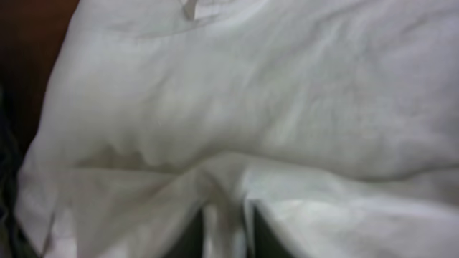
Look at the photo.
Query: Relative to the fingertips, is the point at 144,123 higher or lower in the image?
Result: higher
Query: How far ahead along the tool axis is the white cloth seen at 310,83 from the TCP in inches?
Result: 4.9
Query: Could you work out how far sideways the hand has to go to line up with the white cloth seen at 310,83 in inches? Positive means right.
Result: +2.7
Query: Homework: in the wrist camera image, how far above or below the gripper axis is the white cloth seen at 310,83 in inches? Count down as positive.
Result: -0.8
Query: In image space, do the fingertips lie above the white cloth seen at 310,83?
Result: no
